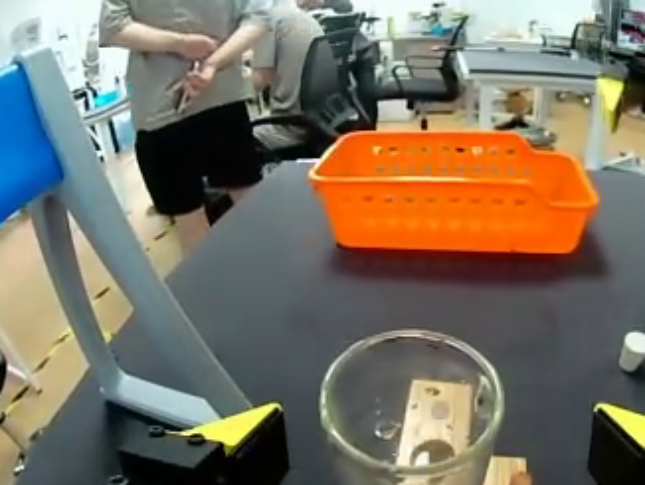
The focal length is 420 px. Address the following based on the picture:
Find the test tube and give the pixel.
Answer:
(412, 478)

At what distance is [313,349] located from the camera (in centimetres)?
34.4

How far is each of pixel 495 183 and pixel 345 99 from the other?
1.602m

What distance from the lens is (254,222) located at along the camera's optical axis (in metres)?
0.558

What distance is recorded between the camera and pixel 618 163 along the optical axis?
6.397ft

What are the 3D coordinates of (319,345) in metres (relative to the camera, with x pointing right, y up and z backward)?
(-0.004, -0.086, -0.347)

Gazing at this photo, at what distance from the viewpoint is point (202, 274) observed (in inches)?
18.66

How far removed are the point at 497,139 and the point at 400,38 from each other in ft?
11.628

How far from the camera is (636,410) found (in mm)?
218

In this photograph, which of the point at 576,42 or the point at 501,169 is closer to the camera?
the point at 501,169

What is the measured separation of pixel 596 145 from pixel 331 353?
5.932 feet

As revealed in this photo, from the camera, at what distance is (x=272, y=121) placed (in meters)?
1.745

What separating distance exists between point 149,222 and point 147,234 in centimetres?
17.6

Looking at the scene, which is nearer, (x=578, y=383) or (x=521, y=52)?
(x=578, y=383)

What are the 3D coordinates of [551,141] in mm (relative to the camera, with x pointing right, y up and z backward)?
(1246, 587, -2050)

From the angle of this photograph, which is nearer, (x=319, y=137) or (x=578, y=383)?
(x=578, y=383)

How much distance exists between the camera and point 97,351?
0.296 metres

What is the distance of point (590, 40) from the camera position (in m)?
3.500
